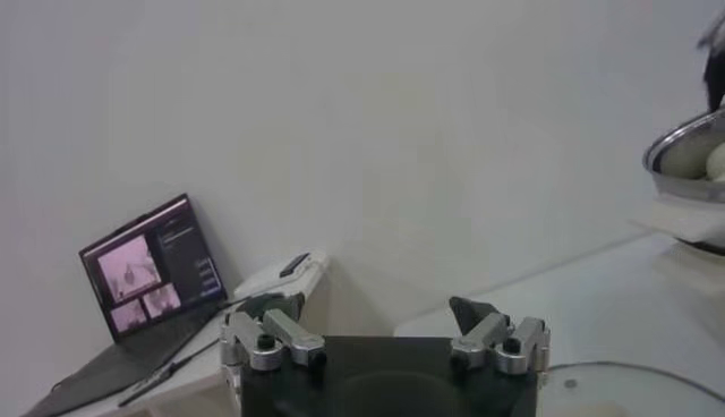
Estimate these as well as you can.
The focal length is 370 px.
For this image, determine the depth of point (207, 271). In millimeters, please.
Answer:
Somewhere near 818 millimeters.
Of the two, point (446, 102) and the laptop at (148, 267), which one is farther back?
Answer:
The laptop at (148, 267).
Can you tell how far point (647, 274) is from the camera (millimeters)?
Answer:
About 565 millimeters from the camera.
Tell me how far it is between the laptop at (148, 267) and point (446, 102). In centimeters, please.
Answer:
Straight line: 74.3 centimeters.
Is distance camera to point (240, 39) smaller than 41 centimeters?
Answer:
No
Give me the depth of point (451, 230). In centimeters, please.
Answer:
Approximately 72.7 centimeters.
